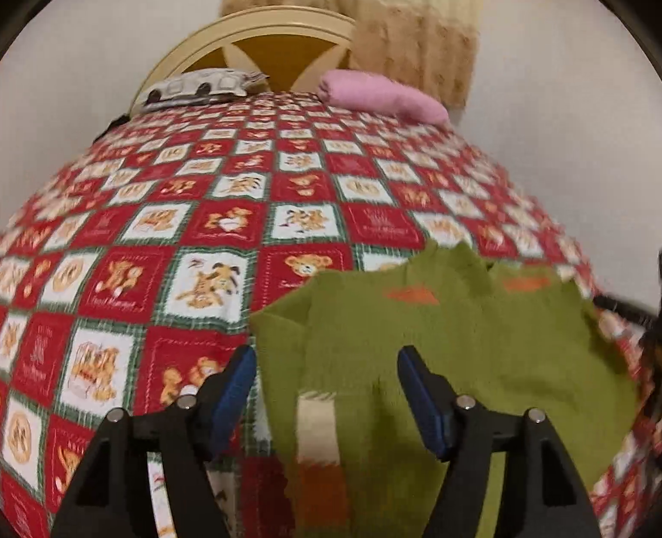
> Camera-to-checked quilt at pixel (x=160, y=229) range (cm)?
Roughly 25.7 cm from the viewpoint.
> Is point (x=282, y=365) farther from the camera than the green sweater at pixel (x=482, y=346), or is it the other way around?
It would be the green sweater at pixel (x=482, y=346).
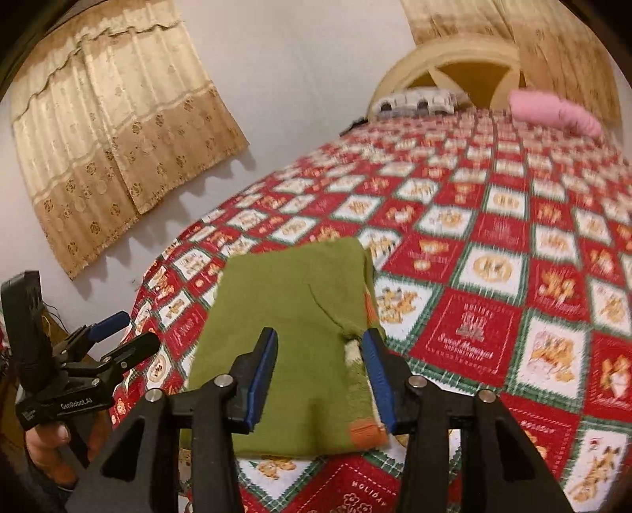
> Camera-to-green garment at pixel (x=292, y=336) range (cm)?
Roughly 21.1 cm from the viewpoint.
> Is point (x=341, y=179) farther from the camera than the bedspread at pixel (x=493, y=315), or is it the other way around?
It would be point (x=341, y=179).
